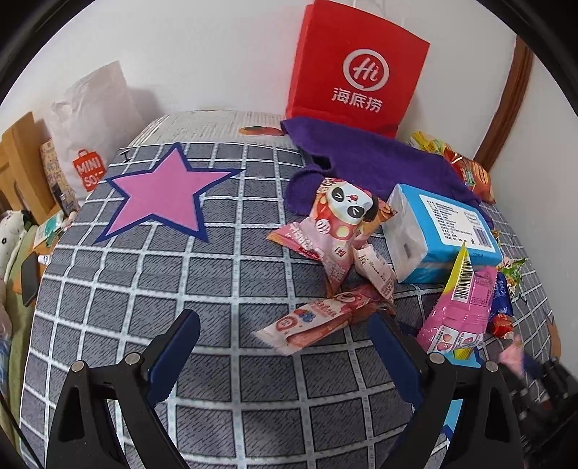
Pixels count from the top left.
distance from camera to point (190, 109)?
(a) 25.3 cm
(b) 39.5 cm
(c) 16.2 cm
b
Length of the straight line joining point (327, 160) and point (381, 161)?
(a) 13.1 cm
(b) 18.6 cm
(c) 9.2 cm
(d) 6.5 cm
b
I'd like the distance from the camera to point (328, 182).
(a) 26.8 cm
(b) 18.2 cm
b
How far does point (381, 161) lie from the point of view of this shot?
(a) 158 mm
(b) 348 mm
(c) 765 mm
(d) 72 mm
b
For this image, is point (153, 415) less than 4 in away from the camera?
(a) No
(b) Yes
b
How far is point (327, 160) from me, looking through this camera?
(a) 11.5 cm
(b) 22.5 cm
b
